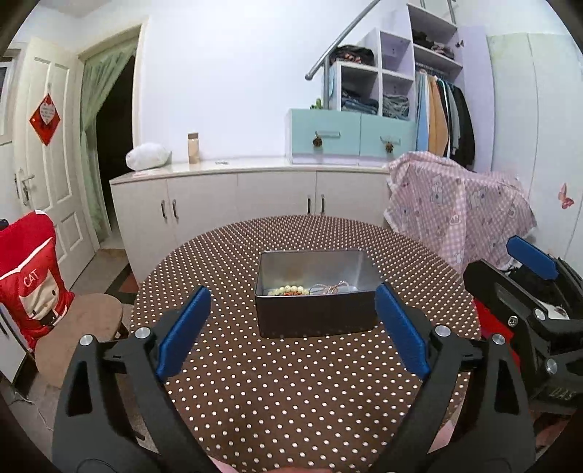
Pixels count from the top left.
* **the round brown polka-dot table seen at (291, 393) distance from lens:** 17.1 cm
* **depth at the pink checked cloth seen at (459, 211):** 68.8 cm
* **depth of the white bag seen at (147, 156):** 113.8 cm
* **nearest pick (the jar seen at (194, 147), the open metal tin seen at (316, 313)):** the open metal tin
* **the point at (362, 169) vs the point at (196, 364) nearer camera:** the point at (196, 364)
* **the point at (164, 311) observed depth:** 26.0 cm
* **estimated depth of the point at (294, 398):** 16.5 cm
